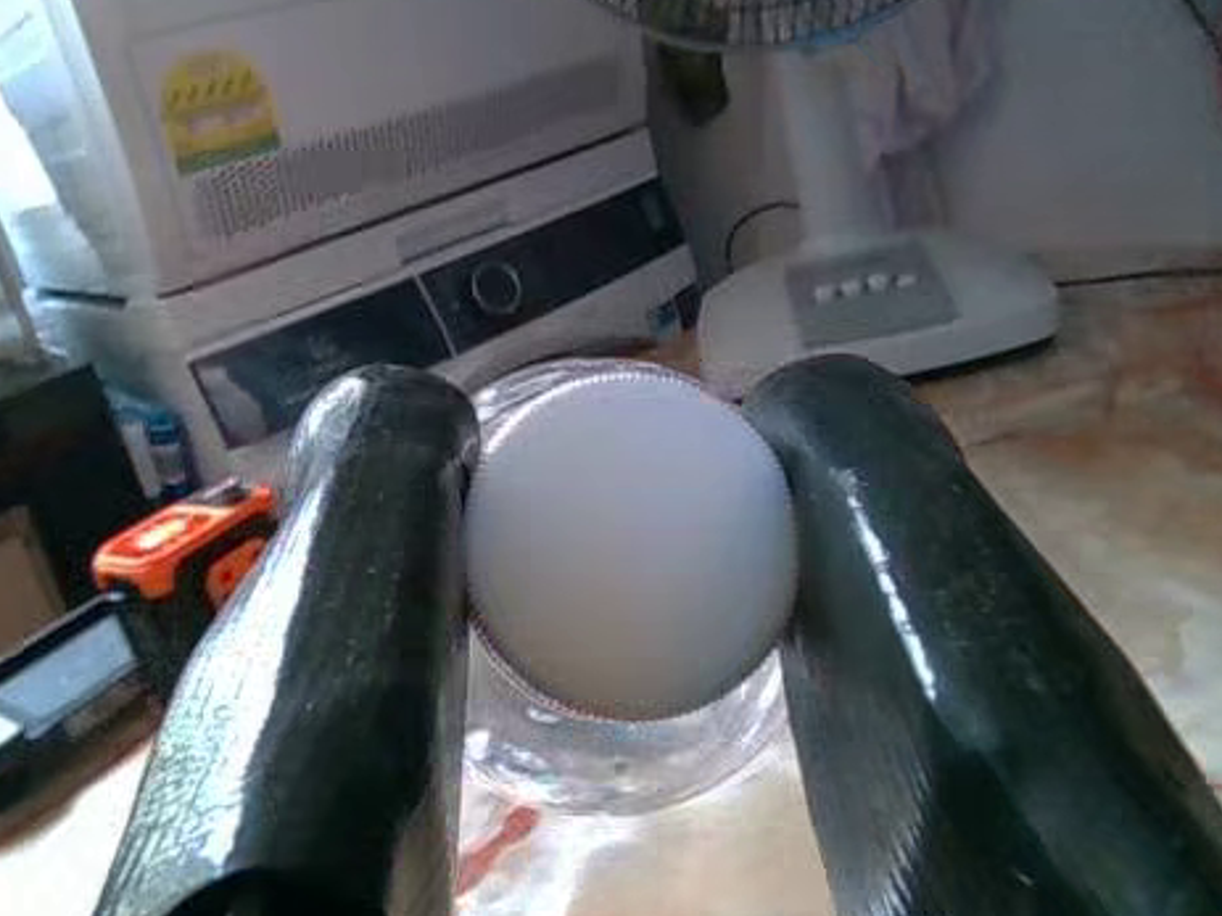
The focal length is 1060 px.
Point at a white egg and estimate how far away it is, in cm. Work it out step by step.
Position in the image: (626, 508)
Opposite edges: (612, 373), (647, 717)
Apparent span = √((647 - 612)² + (717 - 373)²) = 346 px
Real span ≈ 2.9 cm
Depth = focal length · real span / apparent span = 1060 · 2.9 / 346 = 8.9 cm
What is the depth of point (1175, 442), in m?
0.53
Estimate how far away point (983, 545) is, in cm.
7.0
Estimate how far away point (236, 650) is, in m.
0.06
